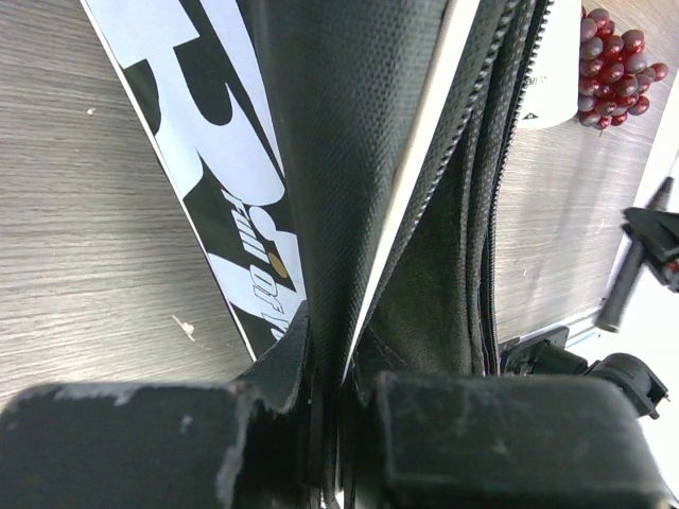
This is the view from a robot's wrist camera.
> At what distance from the camera does the surface at [536, 316] appear?
About 58.9 cm
> At what distance from the camera does the surface at [132, 209] appear?
About 20.9 cm
> At what distance from the camera does the surface at [605, 353] appear?
About 83.4 cm
> At what distance from the camera does the surface at [520, 335] appear?
About 57.0 cm
> At what distance from the camera does the surface at [127, 492] appear?
About 2.8 cm
